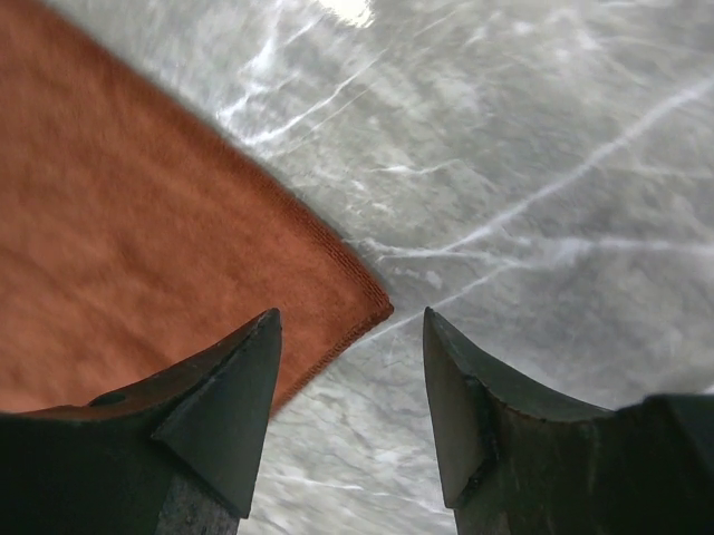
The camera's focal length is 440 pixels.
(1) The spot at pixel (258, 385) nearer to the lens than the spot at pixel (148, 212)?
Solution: Yes
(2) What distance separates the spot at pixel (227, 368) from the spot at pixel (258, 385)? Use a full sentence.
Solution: distance from the spot at pixel (227, 368) to the spot at pixel (258, 385) is roughly 25mm
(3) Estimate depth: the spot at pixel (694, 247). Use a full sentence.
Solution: Looking through the camera, the spot at pixel (694, 247) is about 174mm away.
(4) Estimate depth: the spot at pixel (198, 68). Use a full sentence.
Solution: The z-distance from the camera to the spot at pixel (198, 68) is 166mm.
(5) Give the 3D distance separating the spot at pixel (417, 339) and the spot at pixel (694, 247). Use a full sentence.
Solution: A straight line from the spot at pixel (417, 339) to the spot at pixel (694, 247) would be 119mm long.
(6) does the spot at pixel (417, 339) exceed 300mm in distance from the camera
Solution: No
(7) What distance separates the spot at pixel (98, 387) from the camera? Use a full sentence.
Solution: The distance from the camera to the spot at pixel (98, 387) is 228mm.
